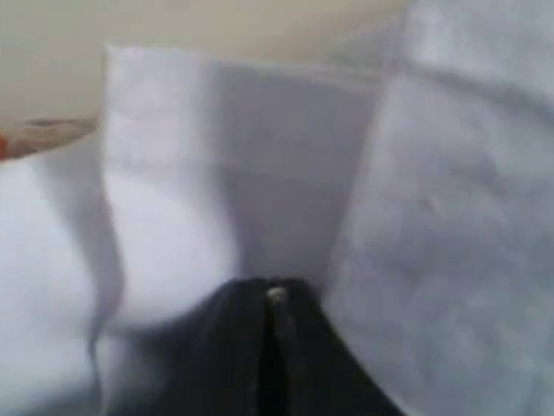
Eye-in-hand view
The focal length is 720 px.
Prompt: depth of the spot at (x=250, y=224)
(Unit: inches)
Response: 4.7 in

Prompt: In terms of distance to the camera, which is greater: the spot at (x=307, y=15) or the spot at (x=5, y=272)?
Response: the spot at (x=307, y=15)

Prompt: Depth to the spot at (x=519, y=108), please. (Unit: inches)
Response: 4.8 in

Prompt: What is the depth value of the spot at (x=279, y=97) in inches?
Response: 4.7 in

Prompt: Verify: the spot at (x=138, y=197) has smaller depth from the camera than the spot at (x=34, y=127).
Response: yes

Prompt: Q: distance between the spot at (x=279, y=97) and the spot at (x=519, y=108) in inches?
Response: 1.6 in

